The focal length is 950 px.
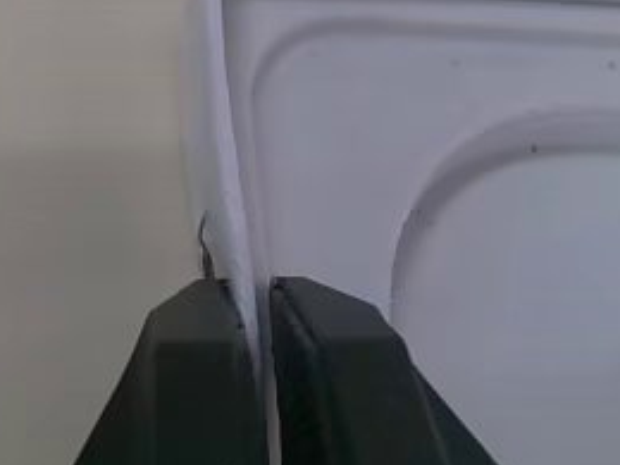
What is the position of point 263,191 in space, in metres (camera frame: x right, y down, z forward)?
(-0.005, -0.005, 0.108)

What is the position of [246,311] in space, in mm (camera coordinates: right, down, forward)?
(-6, 8, 90)

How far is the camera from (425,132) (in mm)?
119

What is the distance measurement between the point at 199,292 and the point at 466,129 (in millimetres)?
47

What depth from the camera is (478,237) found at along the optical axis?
0.118 m

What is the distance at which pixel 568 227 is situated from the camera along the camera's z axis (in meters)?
0.123

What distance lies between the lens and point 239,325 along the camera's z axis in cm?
8.4

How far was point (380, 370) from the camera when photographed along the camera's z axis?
7.4cm

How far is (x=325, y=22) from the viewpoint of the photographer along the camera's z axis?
0.386 ft

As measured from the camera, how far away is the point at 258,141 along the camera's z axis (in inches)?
4.32

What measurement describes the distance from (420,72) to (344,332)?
0.173 feet

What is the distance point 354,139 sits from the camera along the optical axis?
4.51 inches

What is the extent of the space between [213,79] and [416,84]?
0.096ft

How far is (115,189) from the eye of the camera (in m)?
0.115

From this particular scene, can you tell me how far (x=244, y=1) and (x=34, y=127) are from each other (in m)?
0.030

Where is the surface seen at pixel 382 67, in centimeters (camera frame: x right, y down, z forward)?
(0.9, -2.0, 12.0)
